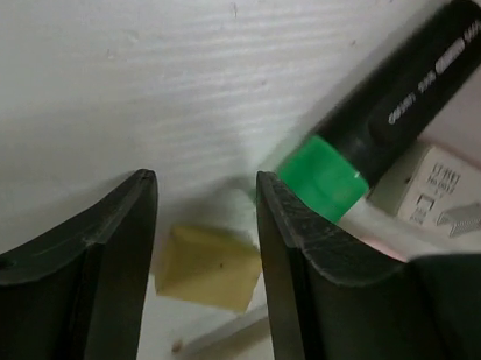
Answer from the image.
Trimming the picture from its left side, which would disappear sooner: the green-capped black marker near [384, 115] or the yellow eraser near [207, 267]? The yellow eraser
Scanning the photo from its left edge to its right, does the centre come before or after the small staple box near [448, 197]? Before
